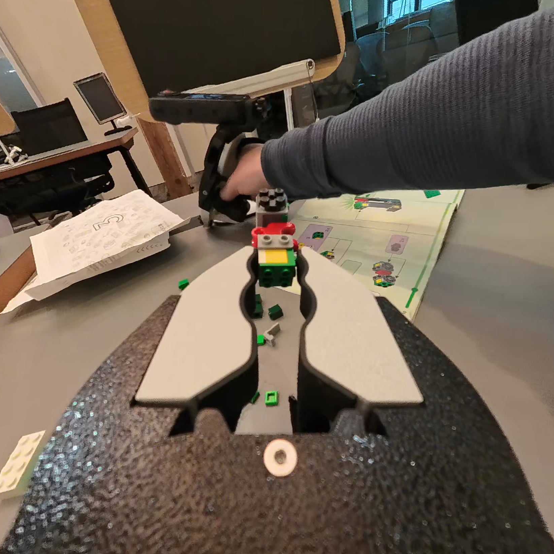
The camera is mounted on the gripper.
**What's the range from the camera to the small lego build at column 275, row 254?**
12.2 cm, roughly.

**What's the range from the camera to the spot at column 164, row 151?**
219.6 cm, roughly.

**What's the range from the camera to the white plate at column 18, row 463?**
16.8 cm, roughly.

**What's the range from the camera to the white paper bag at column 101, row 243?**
34.3 cm, roughly.

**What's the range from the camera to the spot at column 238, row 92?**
37.2 cm, roughly.

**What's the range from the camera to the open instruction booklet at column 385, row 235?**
28.4 cm, roughly.

